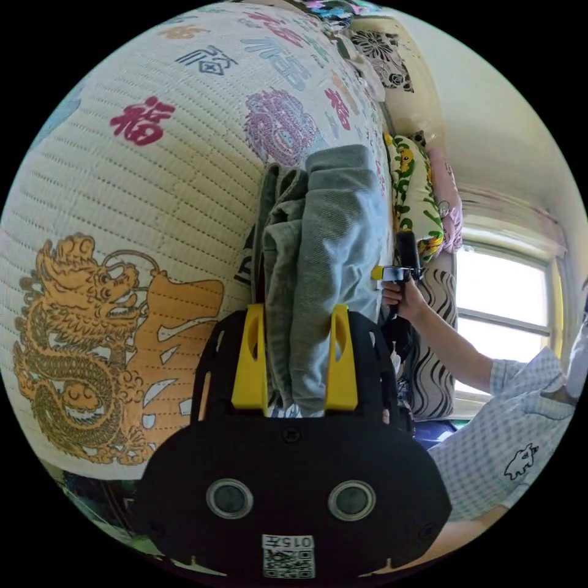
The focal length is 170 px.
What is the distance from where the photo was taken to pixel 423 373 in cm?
94.5

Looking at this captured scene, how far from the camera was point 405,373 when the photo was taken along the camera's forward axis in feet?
3.541

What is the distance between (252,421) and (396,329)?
3.341ft

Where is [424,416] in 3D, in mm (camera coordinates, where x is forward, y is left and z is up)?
(859, -917, -837)

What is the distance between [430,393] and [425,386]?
0.061m

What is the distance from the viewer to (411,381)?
1005mm

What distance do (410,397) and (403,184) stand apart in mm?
1569

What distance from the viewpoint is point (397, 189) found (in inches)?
39.23

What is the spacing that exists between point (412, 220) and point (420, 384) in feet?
3.767

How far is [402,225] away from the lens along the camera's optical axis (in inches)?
41.49

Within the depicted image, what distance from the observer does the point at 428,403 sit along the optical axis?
85.8 centimetres

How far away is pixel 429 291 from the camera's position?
109.8 cm

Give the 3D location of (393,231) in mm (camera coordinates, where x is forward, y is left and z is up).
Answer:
(1091, -705, 503)

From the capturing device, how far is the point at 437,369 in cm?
88.8

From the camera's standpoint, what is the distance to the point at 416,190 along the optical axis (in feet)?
3.001

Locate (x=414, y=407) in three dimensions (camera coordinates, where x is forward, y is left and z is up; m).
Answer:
(0.910, -0.838, -0.768)
